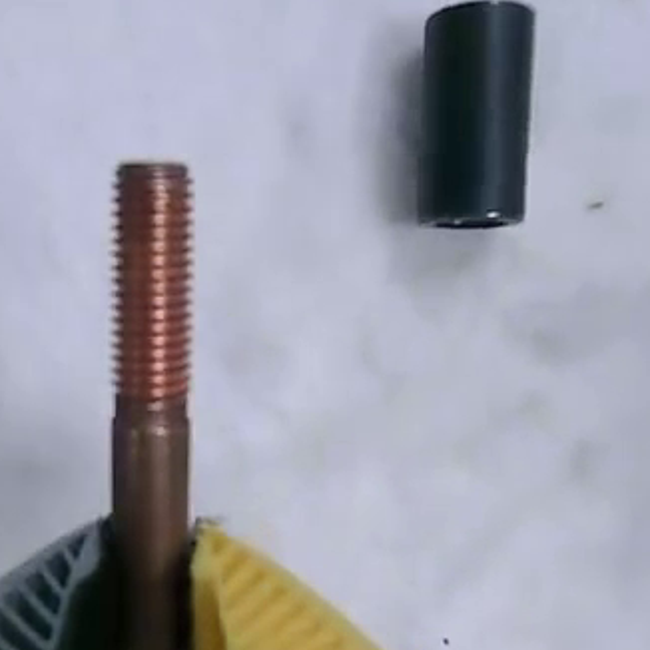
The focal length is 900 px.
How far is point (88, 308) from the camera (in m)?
0.171
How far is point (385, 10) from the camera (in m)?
0.160
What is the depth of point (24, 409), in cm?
17.5
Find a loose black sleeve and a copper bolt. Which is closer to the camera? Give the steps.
Loose black sleeve: pixel (475, 110), depth ≈ 14.6 cm
Copper bolt: pixel (150, 290), depth ≈ 10.9 cm
Depths: 10.9 < 14.6
Closer to the camera: copper bolt
